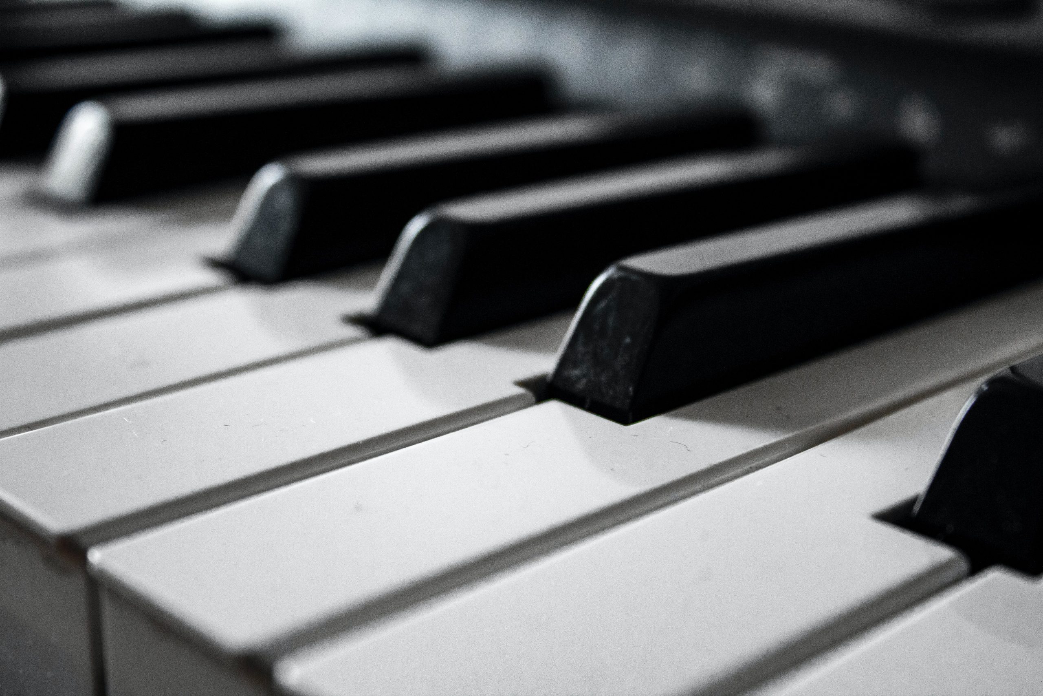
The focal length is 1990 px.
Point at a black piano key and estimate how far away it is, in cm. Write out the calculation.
Position in the image: (598, 230)
Opposite edges: (381, 293), (906, 151)
Apparent span = √((906 - 381)² + (293 - 151)²) = 544 px
True span ≈ 6.5 cm
Depth = focal length × true span / apparent span = 1990 × 6.5 / 544 = 23.8 cm
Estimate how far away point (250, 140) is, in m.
0.292
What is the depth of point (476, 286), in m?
0.226
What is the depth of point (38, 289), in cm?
23.3
